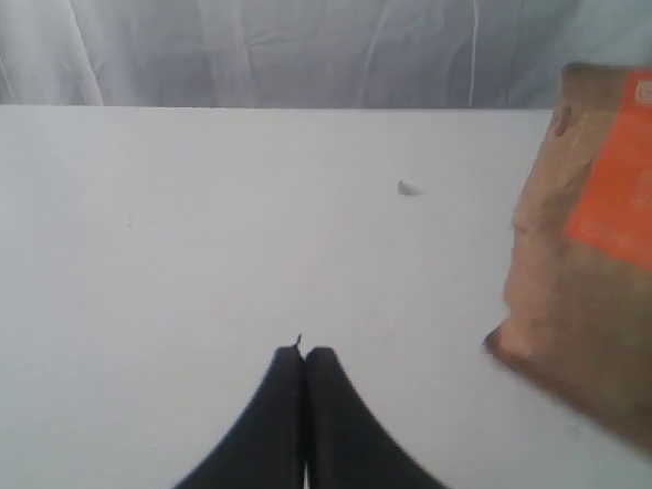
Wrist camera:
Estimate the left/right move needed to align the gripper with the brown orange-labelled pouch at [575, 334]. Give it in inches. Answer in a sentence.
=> The arm's lateral step to align the jaws with the brown orange-labelled pouch at [575, 334] is 5.8 inches right.
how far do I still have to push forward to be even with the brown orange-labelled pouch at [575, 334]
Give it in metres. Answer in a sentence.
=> The brown orange-labelled pouch at [575, 334] lies ahead of the gripper tips, along the gripper axis, by 0.156 metres.
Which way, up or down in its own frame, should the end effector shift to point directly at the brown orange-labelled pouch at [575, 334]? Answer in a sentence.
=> In the end effector's frame, the vertical direction toward the brown orange-labelled pouch at [575, 334] is down.
